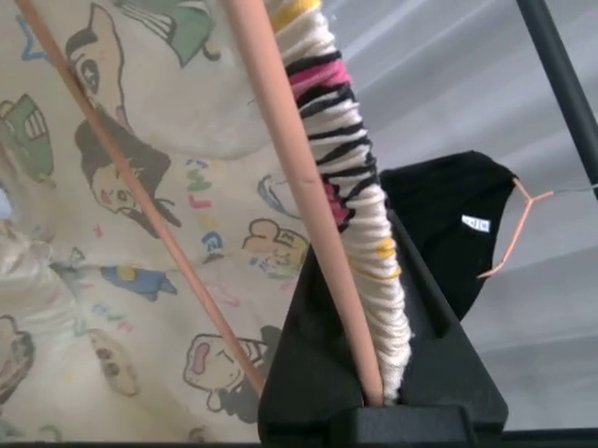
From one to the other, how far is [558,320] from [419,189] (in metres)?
0.58

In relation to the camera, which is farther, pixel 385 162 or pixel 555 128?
pixel 385 162

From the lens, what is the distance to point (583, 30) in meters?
0.87

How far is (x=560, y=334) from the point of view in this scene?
34.95 inches

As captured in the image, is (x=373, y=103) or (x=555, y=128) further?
(x=373, y=103)

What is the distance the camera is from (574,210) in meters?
0.89

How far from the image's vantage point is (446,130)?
1122 mm

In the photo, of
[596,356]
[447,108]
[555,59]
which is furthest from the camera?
[447,108]

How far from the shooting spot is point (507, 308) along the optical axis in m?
0.98

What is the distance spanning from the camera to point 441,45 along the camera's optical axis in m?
1.12

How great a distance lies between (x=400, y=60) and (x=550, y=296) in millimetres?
787

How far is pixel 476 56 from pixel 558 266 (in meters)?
0.59

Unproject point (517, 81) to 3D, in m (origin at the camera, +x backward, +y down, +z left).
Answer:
(-0.981, -0.361, -0.553)

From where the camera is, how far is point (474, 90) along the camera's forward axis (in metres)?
1.06

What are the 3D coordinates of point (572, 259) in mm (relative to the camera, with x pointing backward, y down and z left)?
(-880, 81, -626)

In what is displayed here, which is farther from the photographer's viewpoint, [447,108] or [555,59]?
[447,108]

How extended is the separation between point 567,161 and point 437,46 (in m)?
0.48

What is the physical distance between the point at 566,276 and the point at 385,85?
2.468 feet

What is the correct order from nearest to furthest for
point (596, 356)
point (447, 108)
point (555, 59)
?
point (555, 59) → point (596, 356) → point (447, 108)

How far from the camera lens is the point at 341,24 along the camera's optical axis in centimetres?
135.6

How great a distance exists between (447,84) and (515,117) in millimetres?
222

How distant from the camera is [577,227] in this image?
2.910 feet

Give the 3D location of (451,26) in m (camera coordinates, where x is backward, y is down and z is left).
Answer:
(-1.088, -0.549, -0.424)
